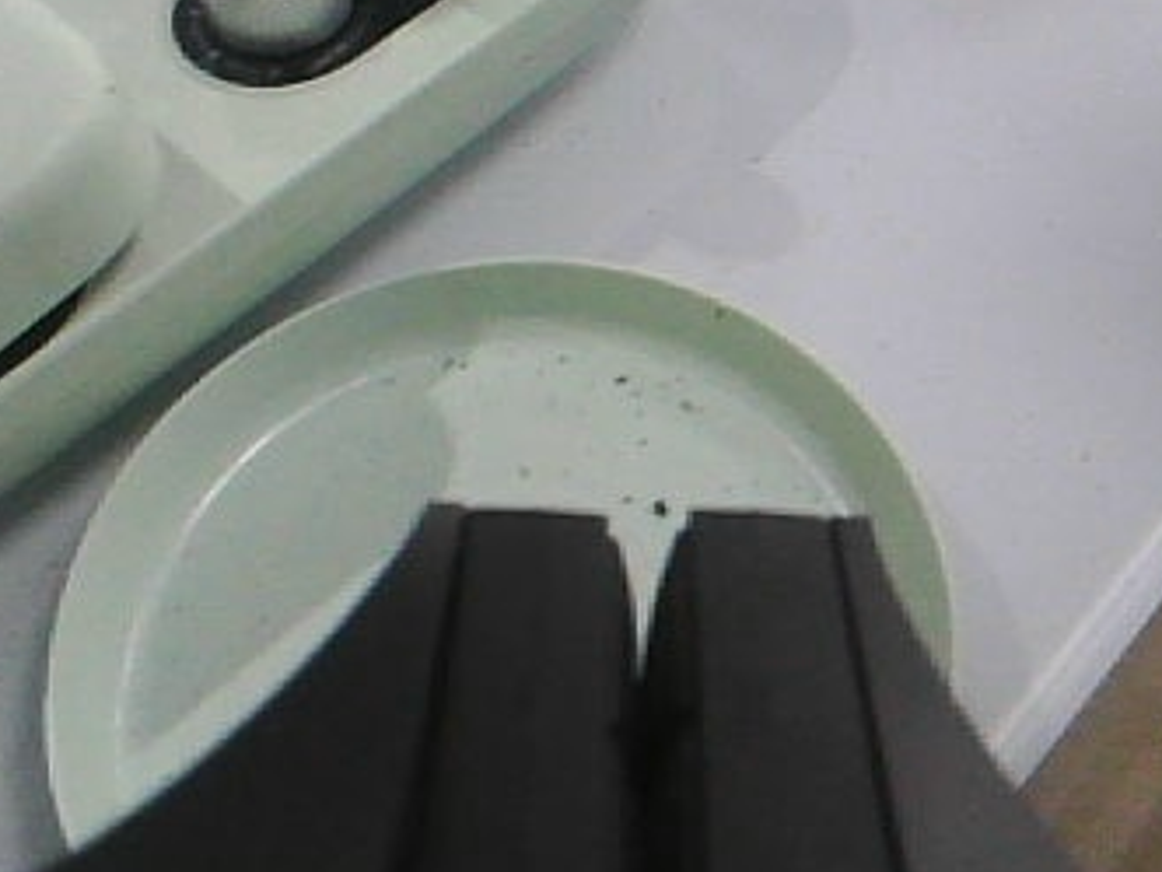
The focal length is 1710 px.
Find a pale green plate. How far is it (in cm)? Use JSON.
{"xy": [621, 393], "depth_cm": 40.6}
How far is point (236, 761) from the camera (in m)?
0.083
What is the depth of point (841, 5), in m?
0.492
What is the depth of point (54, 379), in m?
0.354
